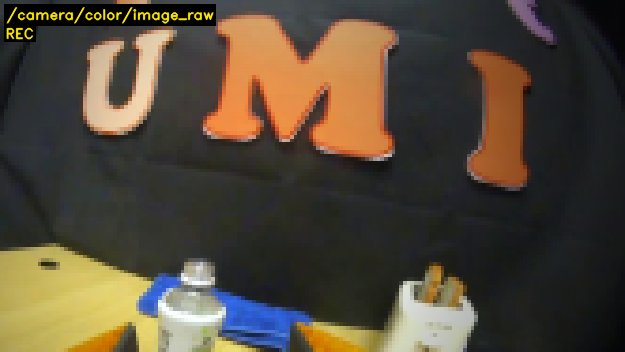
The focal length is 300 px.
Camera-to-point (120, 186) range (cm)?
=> 52.9
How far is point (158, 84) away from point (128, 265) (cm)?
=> 46.7
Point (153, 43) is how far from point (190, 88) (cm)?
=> 18.7
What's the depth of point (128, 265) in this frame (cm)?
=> 52.7
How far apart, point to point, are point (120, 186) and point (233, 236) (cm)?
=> 28.1
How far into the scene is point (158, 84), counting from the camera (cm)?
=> 54.1
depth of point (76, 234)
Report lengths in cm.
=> 52.9
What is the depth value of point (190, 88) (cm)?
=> 53.6
